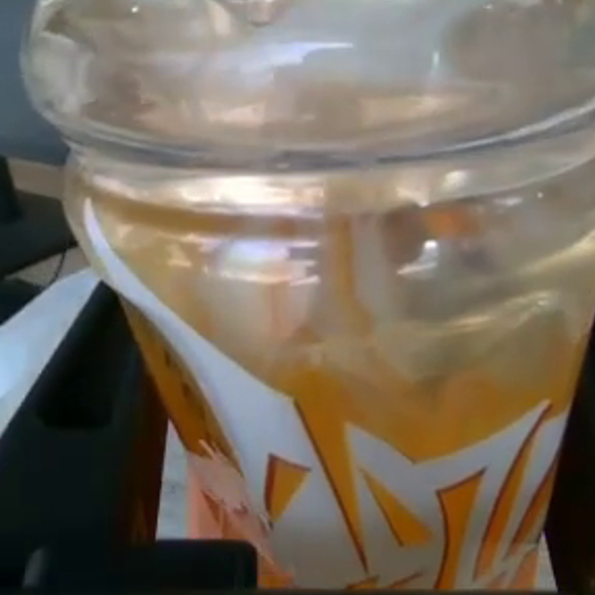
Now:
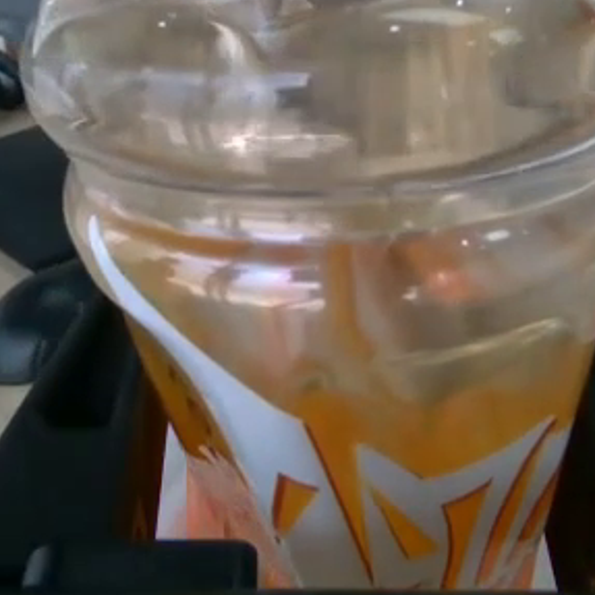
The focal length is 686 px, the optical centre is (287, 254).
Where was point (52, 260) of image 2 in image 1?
out of view
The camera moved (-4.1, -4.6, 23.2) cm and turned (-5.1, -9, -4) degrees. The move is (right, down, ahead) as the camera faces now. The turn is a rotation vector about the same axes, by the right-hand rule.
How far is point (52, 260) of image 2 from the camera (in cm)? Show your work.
Same point in image 1: out of view, so can't triangulate
Depth ~ 38.7 cm
